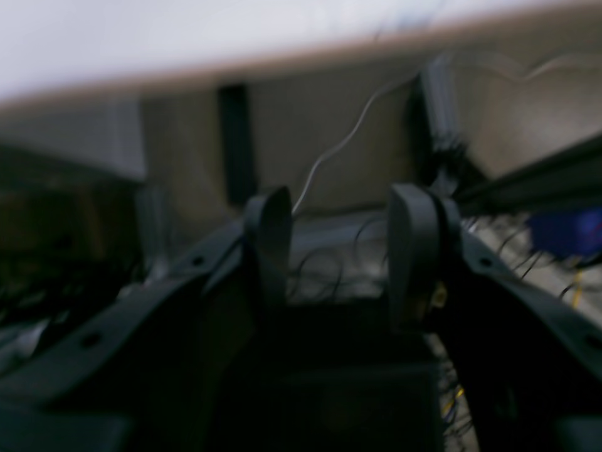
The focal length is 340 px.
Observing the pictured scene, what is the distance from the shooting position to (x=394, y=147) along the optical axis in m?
0.681

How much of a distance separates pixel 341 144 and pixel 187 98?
13.79 inches

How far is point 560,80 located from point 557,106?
52 millimetres

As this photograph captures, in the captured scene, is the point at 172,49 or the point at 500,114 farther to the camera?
the point at 500,114

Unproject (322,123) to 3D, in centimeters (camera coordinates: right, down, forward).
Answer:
(4.7, -21.2, 71.3)

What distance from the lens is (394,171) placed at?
26.80 inches

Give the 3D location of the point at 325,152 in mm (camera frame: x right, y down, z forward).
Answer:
(53, -152, 712)

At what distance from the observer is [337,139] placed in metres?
0.706

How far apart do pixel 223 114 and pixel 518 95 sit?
617 millimetres

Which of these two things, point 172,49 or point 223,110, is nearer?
point 172,49

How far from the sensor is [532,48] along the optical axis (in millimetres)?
632

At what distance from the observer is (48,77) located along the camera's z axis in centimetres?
22.0

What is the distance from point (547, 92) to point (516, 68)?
0.080 metres

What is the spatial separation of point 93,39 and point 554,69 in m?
0.778

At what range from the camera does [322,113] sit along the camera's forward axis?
71.2 centimetres

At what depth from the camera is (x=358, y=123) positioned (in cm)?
69.5

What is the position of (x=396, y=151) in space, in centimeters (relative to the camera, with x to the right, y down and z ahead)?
(19.6, -15.2, 67.8)

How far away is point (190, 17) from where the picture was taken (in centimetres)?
20.4

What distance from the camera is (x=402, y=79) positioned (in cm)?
67.5

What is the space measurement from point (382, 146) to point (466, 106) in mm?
193

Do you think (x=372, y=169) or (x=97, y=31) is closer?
(x=97, y=31)
